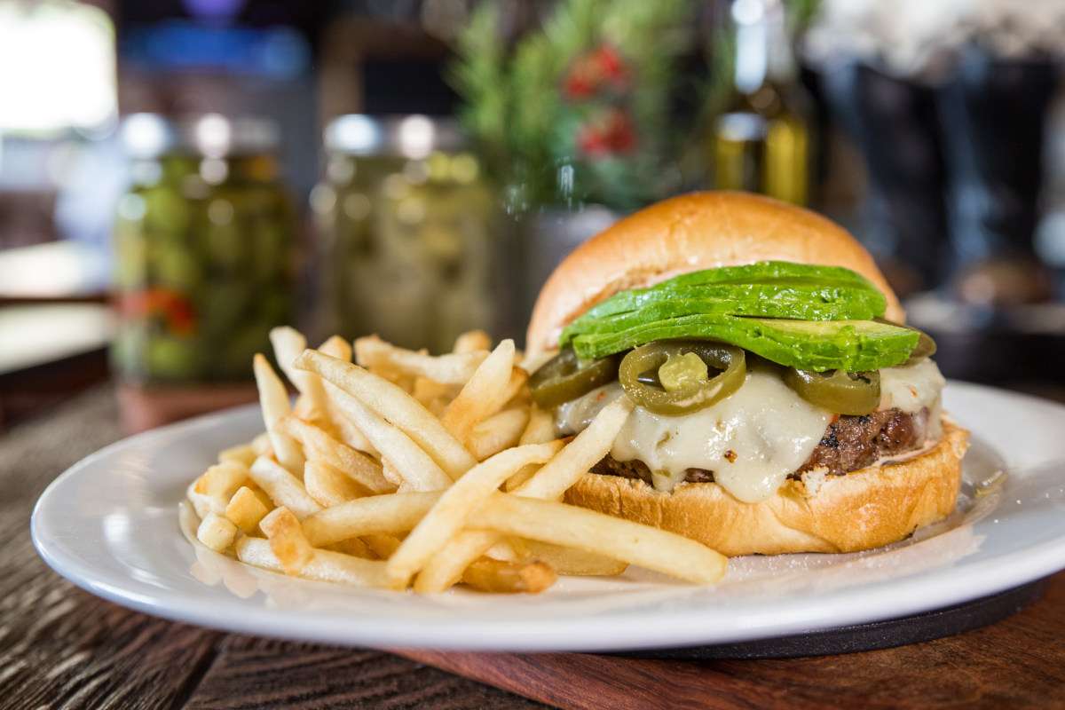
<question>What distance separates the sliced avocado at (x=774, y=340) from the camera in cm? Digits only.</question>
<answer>36.2</answer>
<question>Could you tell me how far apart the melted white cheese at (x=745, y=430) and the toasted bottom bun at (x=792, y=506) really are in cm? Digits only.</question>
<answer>2.4</answer>
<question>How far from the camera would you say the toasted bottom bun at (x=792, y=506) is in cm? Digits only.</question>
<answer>36.6</answer>
